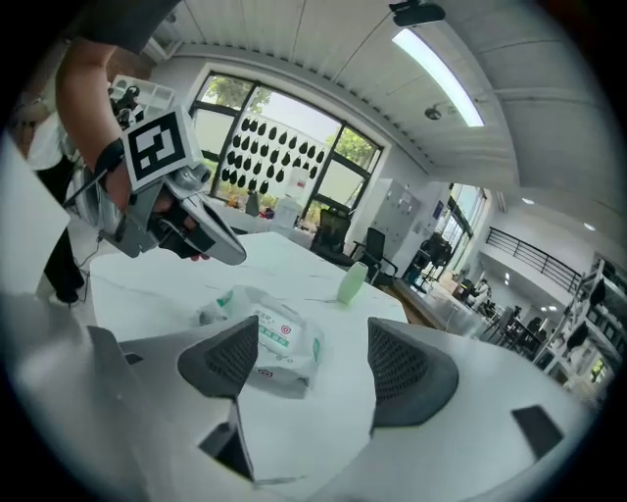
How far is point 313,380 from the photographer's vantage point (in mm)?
181

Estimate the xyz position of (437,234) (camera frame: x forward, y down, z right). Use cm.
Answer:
(336.8, -33.6, 342.5)

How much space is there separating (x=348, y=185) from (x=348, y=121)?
1.229 metres

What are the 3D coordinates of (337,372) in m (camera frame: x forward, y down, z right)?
(0.210, 0.216, 0.043)

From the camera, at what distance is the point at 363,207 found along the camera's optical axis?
2.640 m

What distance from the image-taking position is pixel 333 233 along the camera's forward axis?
2.189m

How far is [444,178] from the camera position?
229.5 cm

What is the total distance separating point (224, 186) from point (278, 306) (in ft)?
9.096

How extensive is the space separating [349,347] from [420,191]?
3.788 m

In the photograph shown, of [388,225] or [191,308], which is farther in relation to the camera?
[388,225]

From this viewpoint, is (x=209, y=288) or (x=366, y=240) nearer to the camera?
(x=209, y=288)

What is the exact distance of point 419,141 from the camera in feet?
6.784

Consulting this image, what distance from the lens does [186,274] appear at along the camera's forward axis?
25.2 cm

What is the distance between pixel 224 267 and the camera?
0.335 metres

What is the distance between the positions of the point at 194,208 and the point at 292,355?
22.0 cm

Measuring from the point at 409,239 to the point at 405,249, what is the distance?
0.704ft

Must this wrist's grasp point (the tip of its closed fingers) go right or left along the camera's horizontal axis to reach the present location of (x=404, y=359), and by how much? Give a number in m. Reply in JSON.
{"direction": "right", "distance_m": 0.045}

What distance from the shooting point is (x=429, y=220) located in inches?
125.52

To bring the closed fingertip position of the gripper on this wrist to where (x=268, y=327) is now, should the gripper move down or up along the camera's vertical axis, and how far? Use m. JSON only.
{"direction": "down", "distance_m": 0.073}

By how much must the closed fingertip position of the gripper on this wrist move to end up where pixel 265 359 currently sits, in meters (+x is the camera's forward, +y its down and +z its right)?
(0.052, 0.091, -0.054)

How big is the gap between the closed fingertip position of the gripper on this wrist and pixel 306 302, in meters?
0.268

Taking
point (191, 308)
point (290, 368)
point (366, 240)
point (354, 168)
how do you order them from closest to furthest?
point (290, 368) < point (191, 308) < point (366, 240) < point (354, 168)

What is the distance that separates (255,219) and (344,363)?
2304 millimetres

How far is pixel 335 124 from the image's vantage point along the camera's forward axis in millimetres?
2237

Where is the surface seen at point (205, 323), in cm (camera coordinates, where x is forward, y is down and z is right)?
(17.4, 11.1, -15.7)

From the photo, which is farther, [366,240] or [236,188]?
[236,188]

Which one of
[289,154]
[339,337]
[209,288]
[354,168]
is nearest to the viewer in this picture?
[209,288]
